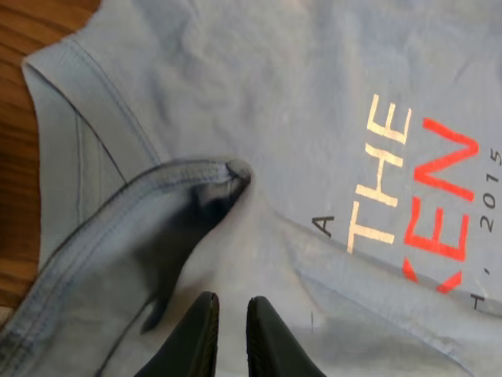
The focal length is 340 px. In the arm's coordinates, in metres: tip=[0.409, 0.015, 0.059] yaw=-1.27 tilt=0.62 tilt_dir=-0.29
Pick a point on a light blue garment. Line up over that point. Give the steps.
Light blue garment: pixel (374, 326)
Spot straight below the gripper: (179, 268)
Offset right in the picture: about 0.115 m
Offset up in the picture: about -0.040 m
Picture right, in the arm's axes = (cos(yaw), sin(yaw)) = (cos(-1.27), sin(-1.27)) = (0.296, -0.955)
Picture up, in the arm's axes = (-sin(yaw), cos(yaw)) = (0.955, 0.296)
Move = offset right * picture right + offset up * picture up = 0.115 * (0.296, -0.955) + (-0.040) * (0.955, 0.296) = (-0.004, -0.122) m
Target = tip + move = (0.409, 0.015) + (-0.004, -0.122) = (0.405, -0.107) m
Distance to move = sqrt((-0.004)^2 + (-0.122)^2) = 0.122 m
Lined up already (within 0.02 m)? 0.122 >= 0.02, so no
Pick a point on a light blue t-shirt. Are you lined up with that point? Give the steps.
Light blue t-shirt: pixel (386, 103)
Spot straight below the gripper: (179, 268)
Offset right in the picture: about 0.126 m
Offset up in the picture: about 0.093 m
Picture right, in the arm's axes = (cos(yaw), sin(yaw)) = (cos(-1.27), sin(-1.27)) = (0.296, -0.955)
Picture up, in the arm's axes = (-sin(yaw), cos(yaw)) = (0.955, 0.296)
Move = offset right * picture right + offset up * picture up = 0.126 * (0.296, -0.955) + 0.093 * (0.955, 0.296) = (0.126, -0.093) m
Target = tip + move = (0.409, 0.015) + (0.126, -0.093) = (0.535, -0.078) m
Distance to move = sqrt(0.126^2 + (-0.093)^2) = 0.157 m
Lined up (within 0.02 m)? 0.157 >= 0.02, so no
